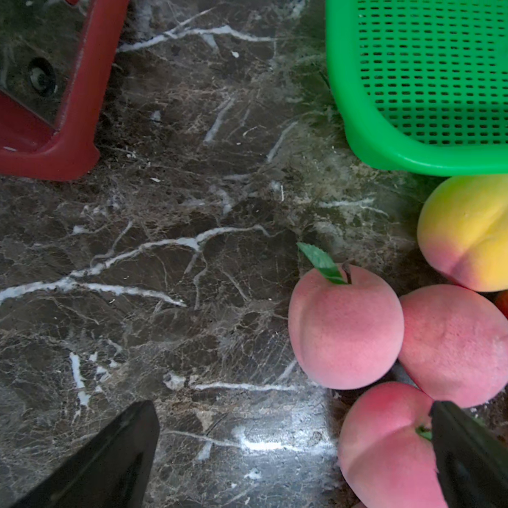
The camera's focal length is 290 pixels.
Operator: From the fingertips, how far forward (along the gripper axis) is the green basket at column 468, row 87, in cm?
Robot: 22.7 centimetres
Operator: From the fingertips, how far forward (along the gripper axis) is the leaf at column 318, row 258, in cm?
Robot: 9.2 centimetres
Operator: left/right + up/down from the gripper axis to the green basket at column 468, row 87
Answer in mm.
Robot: 158 millimetres to the right / 97 millimetres up
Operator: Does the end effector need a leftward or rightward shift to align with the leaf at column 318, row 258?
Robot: right
